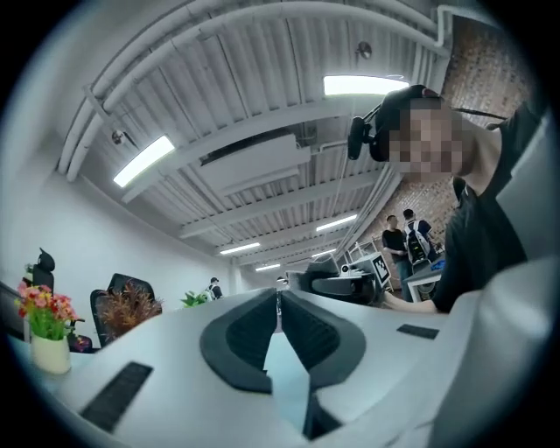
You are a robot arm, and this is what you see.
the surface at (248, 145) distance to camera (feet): 6.0
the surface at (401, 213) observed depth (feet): 9.9
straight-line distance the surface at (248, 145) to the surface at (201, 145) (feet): 2.3
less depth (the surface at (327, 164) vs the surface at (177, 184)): surface at (177, 184)
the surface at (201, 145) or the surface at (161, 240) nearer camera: surface at (201, 145)
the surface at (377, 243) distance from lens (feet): 14.8
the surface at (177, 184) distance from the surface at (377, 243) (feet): 21.8
